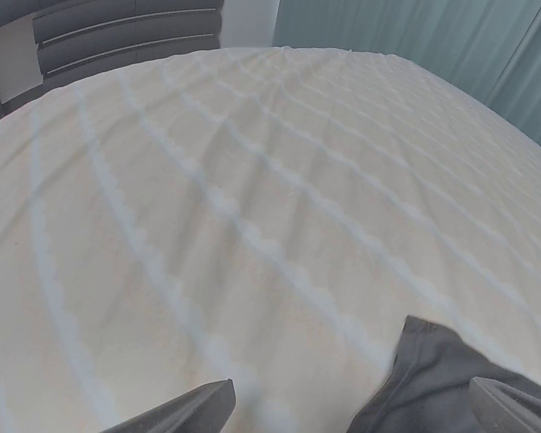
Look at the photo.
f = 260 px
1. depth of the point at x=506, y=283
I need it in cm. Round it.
19
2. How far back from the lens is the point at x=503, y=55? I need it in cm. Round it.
81
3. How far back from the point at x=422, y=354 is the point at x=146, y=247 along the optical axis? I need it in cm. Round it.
7
